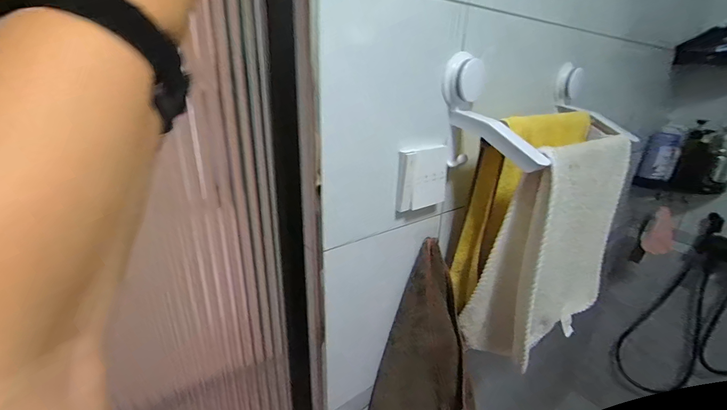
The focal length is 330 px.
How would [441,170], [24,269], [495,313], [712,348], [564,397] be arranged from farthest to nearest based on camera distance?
[564,397], [712,348], [495,313], [441,170], [24,269]

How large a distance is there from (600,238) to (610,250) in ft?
1.89

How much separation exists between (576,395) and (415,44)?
1.43 metres

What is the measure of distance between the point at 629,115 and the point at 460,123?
0.94m

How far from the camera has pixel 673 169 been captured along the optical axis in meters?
0.94

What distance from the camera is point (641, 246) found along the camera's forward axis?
985 millimetres

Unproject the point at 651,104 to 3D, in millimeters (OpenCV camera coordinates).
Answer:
(864, -301, 989)

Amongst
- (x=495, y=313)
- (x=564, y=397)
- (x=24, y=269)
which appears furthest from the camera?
(x=564, y=397)

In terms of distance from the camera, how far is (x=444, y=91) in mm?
460

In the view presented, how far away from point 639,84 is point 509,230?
855 mm

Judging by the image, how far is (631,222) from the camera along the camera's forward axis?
100.8 centimetres

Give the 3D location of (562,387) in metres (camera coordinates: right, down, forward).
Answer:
(0.767, 0.703, 1.271)

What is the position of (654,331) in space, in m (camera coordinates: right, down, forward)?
(0.927, 0.402, 1.051)

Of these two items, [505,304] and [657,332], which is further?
[657,332]

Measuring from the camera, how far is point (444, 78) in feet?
1.48

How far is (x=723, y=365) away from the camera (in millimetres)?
948

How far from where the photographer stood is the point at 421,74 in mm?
452

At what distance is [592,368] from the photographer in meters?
1.20

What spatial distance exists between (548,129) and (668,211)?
788mm

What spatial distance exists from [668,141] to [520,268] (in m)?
0.80

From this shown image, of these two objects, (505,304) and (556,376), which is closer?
(505,304)

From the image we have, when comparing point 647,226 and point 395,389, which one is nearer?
point 395,389

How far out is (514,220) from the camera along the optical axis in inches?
17.92
